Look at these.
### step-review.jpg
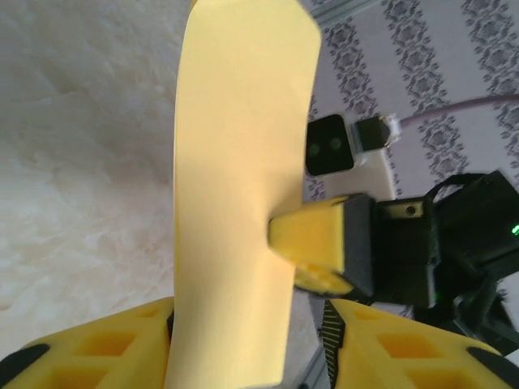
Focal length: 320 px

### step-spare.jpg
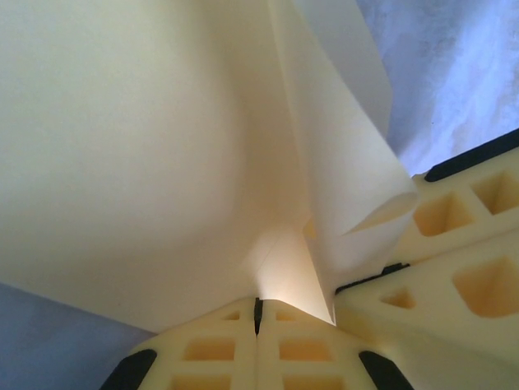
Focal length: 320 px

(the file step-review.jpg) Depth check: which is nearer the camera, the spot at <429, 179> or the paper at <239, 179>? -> The paper at <239, 179>
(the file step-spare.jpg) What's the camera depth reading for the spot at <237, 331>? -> ~7.1cm
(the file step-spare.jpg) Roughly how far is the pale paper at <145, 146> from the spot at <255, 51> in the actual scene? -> ~3.3cm
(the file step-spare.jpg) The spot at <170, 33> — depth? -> ~6.0cm
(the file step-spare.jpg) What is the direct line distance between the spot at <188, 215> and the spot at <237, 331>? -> ~2.8cm
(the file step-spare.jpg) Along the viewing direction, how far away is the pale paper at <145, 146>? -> ~6.2cm
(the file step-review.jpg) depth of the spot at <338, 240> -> ~15.9cm
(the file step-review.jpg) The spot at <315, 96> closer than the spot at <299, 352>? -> Nope
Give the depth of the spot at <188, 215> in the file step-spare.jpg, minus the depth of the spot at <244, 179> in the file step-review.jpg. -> -7.6cm
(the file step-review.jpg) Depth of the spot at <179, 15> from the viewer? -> ~51.7cm
